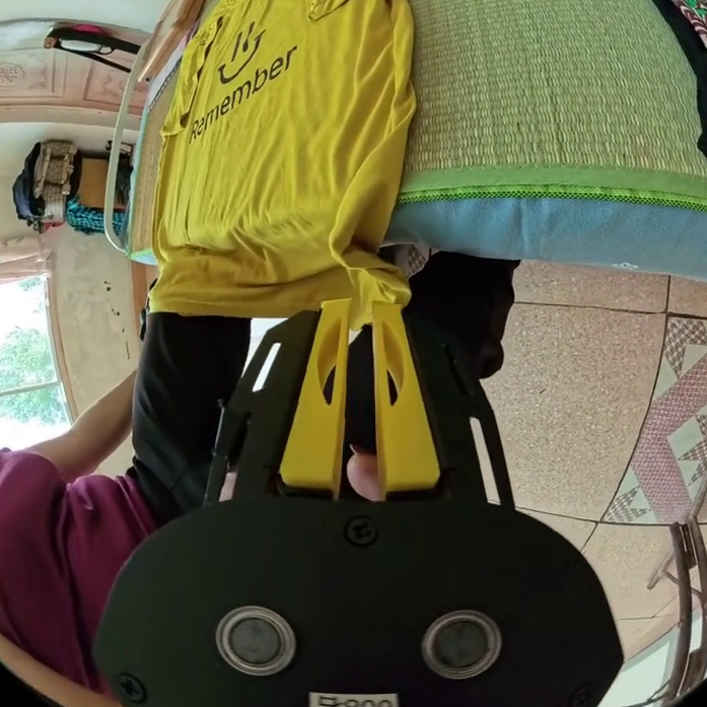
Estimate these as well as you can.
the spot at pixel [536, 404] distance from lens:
73.0 cm
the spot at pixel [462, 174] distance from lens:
17.5 cm
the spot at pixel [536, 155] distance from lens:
14.0 cm
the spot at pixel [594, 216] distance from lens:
14.2 cm
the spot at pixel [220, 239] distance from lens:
39.0 cm
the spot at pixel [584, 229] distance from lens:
15.7 cm
